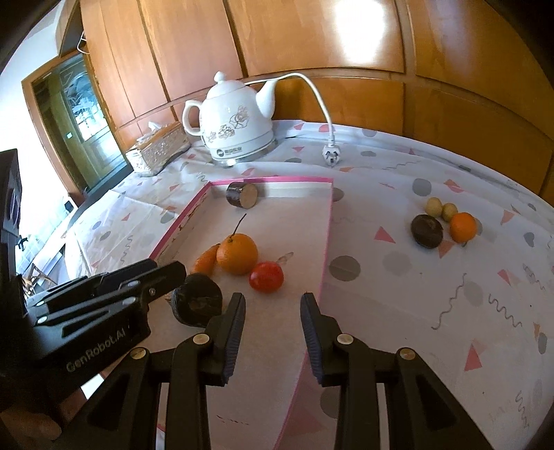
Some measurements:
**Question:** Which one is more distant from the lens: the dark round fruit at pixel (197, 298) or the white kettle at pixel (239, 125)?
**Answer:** The white kettle is the farther one.

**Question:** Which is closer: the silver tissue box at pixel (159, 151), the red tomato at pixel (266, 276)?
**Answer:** It's the red tomato.

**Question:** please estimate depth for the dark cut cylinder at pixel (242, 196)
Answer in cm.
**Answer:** Roughly 26.7cm from the viewpoint.

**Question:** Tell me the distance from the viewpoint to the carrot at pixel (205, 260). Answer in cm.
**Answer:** Depth: 21.3cm.

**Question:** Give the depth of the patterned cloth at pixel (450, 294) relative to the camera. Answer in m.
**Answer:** About 0.151m.

